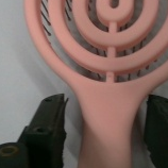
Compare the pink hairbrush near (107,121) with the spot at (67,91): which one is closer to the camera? That would be the pink hairbrush near (107,121).
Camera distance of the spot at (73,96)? 11.8 centimetres from the camera.
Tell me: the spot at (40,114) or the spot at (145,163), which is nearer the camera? The spot at (40,114) sits closer.
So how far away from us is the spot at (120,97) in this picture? Its depth is about 8.9 centimetres.
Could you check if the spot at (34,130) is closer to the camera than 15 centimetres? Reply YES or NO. YES
